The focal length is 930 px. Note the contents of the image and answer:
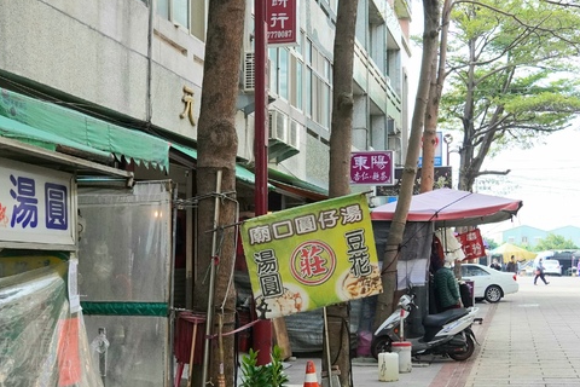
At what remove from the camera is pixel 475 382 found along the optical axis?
13.2 m

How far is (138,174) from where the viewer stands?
10.9m

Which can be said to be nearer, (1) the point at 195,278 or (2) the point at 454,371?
(1) the point at 195,278

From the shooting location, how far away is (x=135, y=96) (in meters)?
13.2

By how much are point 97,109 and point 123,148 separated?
3.09 metres

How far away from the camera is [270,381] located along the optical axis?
6.75m

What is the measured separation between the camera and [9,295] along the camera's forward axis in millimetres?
4286

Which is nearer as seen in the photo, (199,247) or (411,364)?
(199,247)

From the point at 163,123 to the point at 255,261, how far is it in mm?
7670

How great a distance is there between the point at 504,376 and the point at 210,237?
8205 millimetres

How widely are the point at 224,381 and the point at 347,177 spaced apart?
611cm

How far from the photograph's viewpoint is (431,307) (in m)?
18.2

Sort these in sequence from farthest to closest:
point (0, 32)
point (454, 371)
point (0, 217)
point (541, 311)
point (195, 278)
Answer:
point (541, 311) > point (454, 371) > point (0, 32) > point (195, 278) > point (0, 217)

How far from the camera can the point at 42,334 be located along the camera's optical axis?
4.54 m

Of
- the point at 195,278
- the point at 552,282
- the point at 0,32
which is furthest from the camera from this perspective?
the point at 552,282

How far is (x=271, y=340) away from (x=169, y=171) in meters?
4.00

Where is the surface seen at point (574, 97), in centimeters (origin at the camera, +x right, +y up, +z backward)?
(1243, 418, -4113)

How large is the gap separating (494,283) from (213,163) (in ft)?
98.8

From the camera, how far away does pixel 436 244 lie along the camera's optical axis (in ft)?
63.1

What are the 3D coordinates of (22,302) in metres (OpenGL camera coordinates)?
(-1.27, -0.52, -4.38)

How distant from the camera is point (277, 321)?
1195 centimetres

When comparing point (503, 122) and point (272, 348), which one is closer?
point (272, 348)

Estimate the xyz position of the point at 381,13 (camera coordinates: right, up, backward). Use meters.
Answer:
(3.68, 7.22, -38.08)
